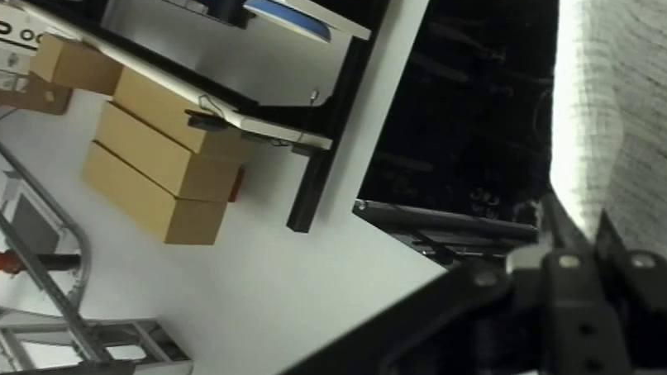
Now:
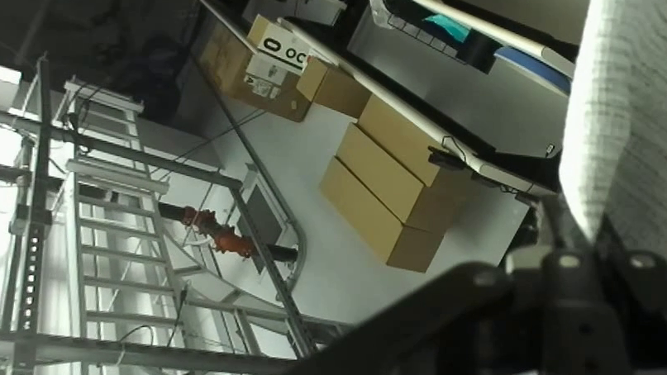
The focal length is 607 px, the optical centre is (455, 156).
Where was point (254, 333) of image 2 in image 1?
[28, 350]
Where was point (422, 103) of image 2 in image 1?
[181, 68]
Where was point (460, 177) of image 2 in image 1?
[229, 137]
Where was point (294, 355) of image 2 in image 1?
[78, 362]
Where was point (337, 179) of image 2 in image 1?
[100, 165]
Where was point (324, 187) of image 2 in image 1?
[86, 176]
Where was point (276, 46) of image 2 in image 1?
[6, 28]
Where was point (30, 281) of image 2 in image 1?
out of view
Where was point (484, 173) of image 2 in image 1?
[247, 128]
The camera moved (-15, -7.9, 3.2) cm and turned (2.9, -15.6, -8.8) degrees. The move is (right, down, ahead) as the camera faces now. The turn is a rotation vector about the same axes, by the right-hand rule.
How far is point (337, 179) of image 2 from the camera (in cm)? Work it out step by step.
In image 1: (100, 165)
Lens distortion: small
Corrected for the turn = (100, 165) rotated by (-2.9, 15.6, 8.8) degrees = (295, 156)
Disparity in x = 295 - 337 = -42 px
Pixels from centre = 295 - 455 = -160 px
Depth = (focal length × move right - pixels from centre × move ahead) / disparity = (607 × (-15) - (-160) × 3.2) / (-42) = (-9105 - (-512)) / (-42) = -8593 / (-42) = 204.6 cm
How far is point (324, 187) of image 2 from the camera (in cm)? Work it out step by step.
In image 1: (86, 176)
Lens distortion: small
Corrected for the turn = (86, 176) rotated by (-2.9, 15.6, 8.8) degrees = (283, 164)
Disparity in x = 283 - 324 = -41 px
Pixels from centre = 283 - 455 = -172 px
Depth = (focal length × move right - pixels from centre × move ahead) / disparity = (607 × (-15) - (-172) × 3.2) / (-41) = (-9105 - (-550.4)) / (-41) = -8554.6 / (-41) = 208.6 cm
